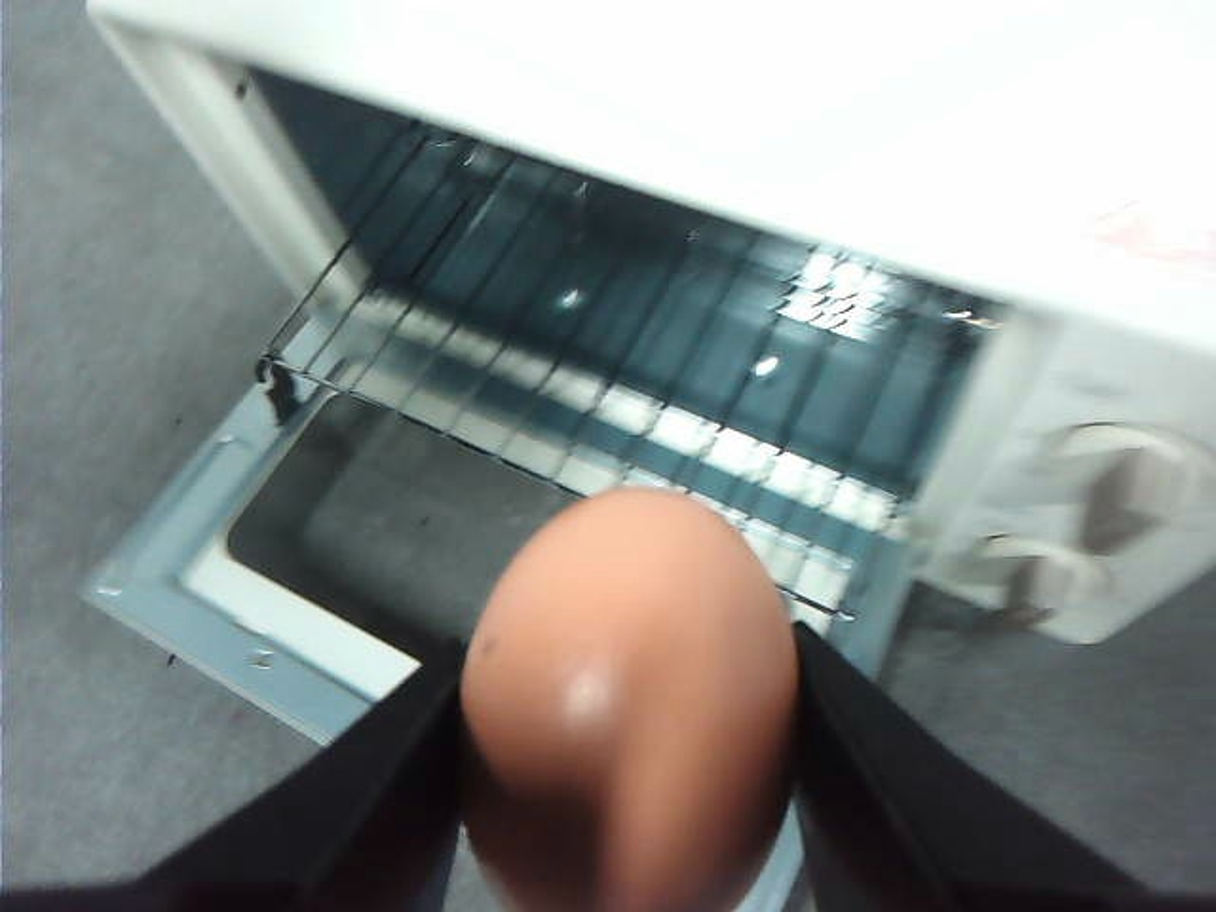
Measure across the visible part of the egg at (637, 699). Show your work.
Physical size ≈ 3.8 cm
Opposite edges: (462, 699), (797, 699)
Size in the image = 797 - 462 = 335 px
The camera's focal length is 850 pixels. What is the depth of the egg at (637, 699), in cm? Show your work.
Distance from the camera = focal length * physical size / size in the image = 850 * 3.8 / 335 = 9.6 cm
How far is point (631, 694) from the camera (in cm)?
8.9
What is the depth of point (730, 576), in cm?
9.9
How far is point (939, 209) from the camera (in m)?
0.19
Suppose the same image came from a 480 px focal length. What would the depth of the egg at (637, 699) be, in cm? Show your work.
Distance from the camera = focal length * physical size / size in the image = 480 * 3.8 / 335 = 5.4 cm
